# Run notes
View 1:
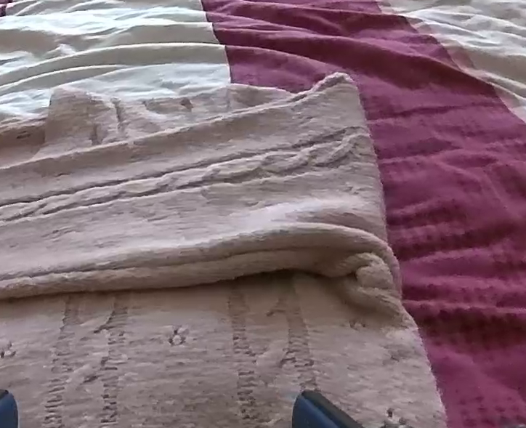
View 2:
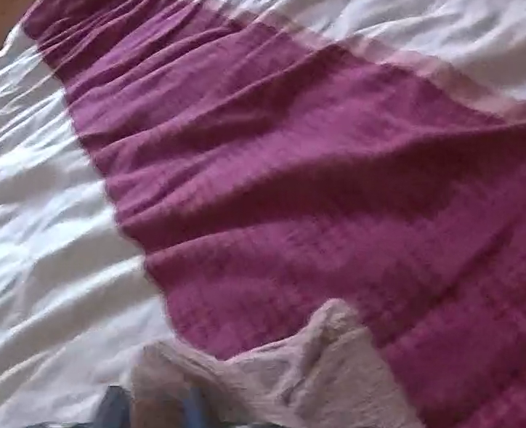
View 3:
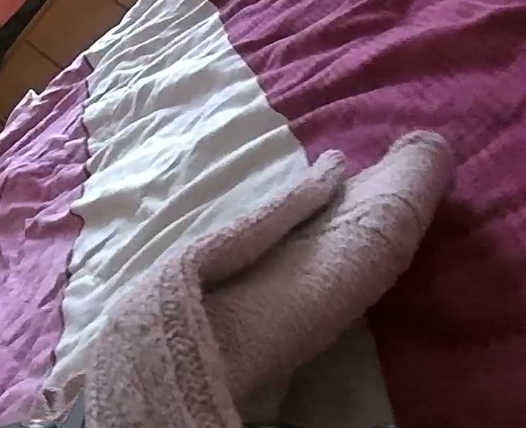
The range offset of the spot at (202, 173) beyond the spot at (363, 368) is 20.7cm.
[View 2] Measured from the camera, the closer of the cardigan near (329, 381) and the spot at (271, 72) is the cardigan near (329, 381).
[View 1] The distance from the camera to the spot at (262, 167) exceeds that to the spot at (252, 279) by 6.0cm.
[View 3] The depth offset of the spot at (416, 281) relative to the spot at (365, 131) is -8.5cm.
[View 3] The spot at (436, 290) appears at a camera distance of 20.9cm.
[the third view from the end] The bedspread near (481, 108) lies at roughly 33.6cm from the camera.
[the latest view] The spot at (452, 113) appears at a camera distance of 25.7cm.
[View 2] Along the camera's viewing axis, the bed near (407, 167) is 22.3cm out.
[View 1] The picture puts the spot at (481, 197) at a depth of 26.1cm.
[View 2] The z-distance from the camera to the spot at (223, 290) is 25.1cm.
